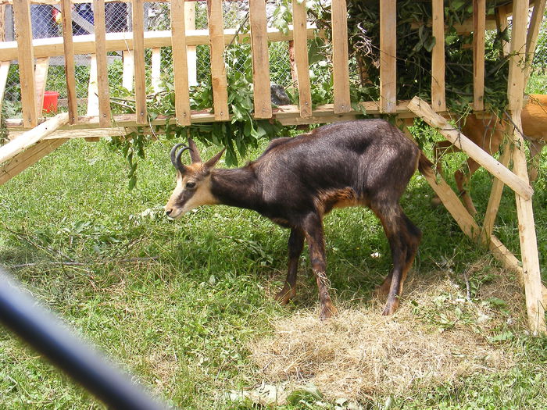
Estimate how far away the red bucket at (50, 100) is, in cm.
1054.7
